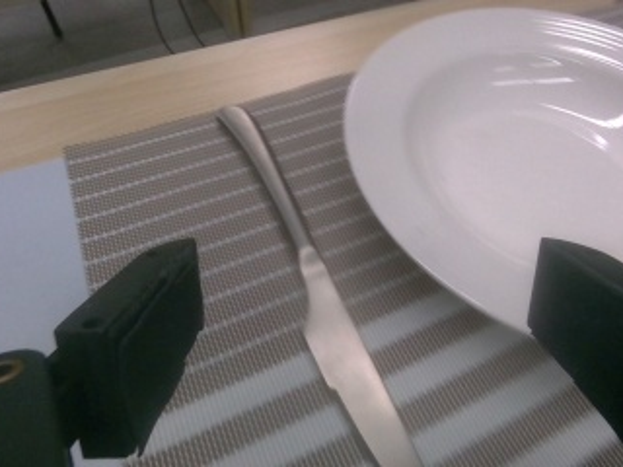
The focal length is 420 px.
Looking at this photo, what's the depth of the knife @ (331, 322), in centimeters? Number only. 17.5
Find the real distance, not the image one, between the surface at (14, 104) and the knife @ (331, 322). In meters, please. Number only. 0.246
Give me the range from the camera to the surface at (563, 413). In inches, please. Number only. 6.1
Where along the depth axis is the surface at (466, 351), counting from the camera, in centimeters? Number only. 16.9
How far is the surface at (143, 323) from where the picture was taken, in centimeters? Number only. 7.0
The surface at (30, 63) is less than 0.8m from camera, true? nope
